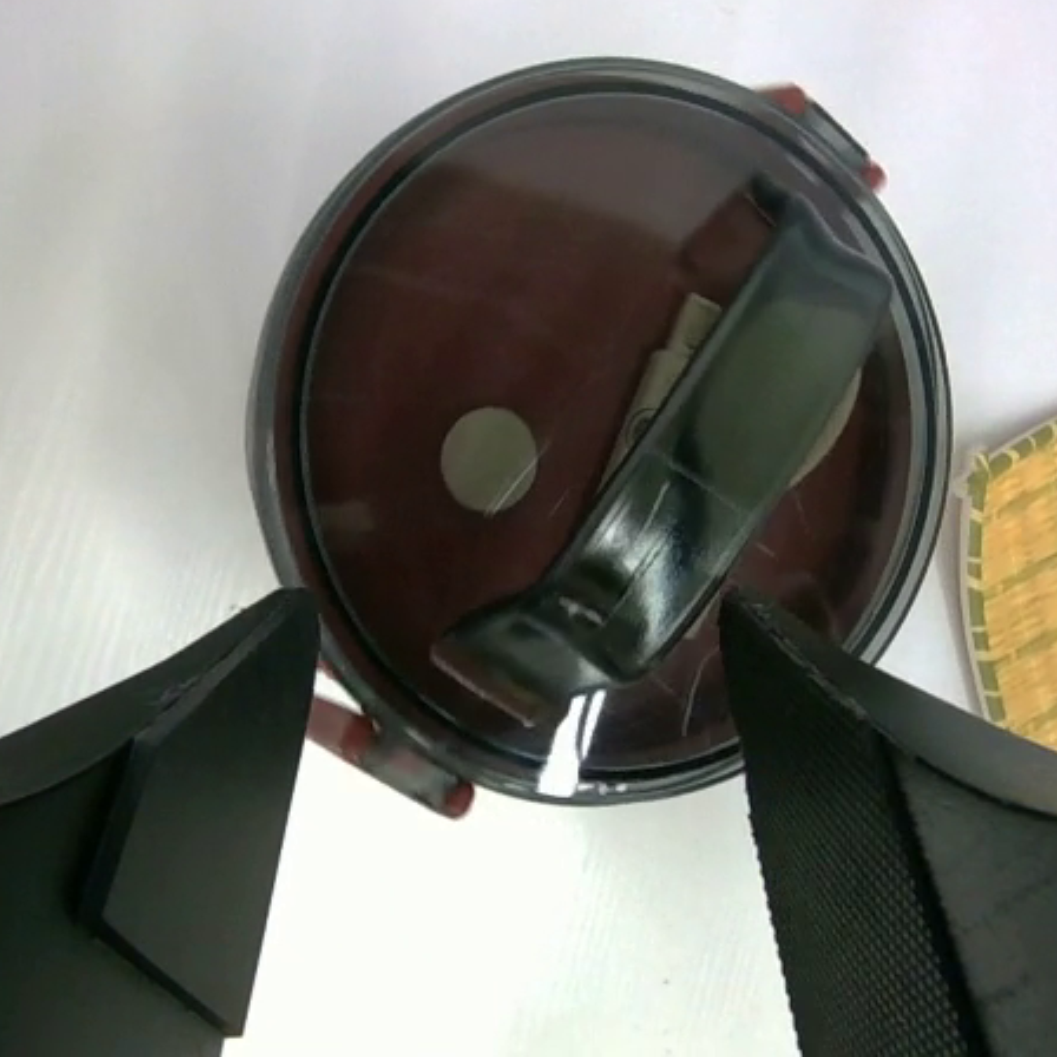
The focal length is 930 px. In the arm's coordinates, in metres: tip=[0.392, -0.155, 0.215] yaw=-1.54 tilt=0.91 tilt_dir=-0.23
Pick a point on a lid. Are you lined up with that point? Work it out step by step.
Lid: pixel (506, 291)
Spot straight below the gripper: (511, 610)
Offset right in the image: about 0.011 m
Offset up in the image: about 0.060 m
Image right, in the arm's axes = (cos(yaw), sin(yaw)) = (cos(-1.54), sin(-1.54)) = (0.031, -1.000)
Image up, in the arm's axes = (-sin(yaw), cos(yaw)) = (1.000, 0.031)
Move = offset right * image right + offset up * image up = 0.011 * (0.031, -1.000) + 0.060 * (1.000, 0.031) = (0.060, -0.009) m
Goal = tip + move = (0.392, -0.155) + (0.060, -0.009) = (0.452, -0.164) m
Distance to move = sqrt(0.060^2 + (-0.009)^2) = 0.061 m
Lined up (within 0.02 m)? 0.061 >= 0.02, so no
